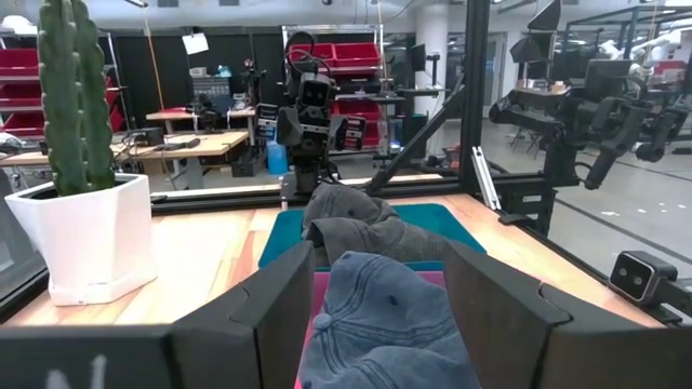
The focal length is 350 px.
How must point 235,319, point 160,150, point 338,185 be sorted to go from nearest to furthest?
point 235,319, point 338,185, point 160,150

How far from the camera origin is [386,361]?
8.84 inches

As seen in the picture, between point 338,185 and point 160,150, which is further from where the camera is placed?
point 160,150

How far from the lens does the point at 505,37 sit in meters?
4.21

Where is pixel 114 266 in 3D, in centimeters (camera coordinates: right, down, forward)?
(-29.5, 8.6, 43.6)

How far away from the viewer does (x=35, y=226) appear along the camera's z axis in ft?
1.30

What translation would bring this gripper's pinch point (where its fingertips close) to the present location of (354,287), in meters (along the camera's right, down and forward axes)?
(-0.006, 0.059, 0.196)

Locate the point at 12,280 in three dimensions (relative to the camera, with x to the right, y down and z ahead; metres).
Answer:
(-0.468, 0.115, 0.482)

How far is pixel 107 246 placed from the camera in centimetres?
42.5

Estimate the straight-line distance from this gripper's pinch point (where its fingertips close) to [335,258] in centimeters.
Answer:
27.9

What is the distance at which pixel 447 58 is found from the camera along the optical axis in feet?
14.28

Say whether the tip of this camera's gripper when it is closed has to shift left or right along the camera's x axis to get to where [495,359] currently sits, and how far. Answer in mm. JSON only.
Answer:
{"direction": "right", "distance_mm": 22}

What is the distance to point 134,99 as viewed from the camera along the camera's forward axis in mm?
4012

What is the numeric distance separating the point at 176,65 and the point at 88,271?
4305mm

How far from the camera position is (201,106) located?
252.8 cm

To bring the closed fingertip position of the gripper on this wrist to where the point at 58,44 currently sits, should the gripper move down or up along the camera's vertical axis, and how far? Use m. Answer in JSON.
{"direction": "up", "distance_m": 0.187}

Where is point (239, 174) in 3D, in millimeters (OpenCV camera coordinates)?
(-688, -147, 2201)

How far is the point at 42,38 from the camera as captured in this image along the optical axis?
373 millimetres

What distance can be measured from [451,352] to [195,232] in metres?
0.55

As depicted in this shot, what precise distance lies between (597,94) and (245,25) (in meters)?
4.20

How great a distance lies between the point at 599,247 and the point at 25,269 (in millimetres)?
2715

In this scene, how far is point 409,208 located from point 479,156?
0.31 meters

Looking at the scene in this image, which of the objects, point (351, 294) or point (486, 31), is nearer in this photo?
point (351, 294)

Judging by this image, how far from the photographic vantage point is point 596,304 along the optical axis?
40.9 centimetres

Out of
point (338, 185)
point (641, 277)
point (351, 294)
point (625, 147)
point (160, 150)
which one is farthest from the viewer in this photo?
point (160, 150)

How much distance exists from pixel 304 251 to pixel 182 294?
0.43 m
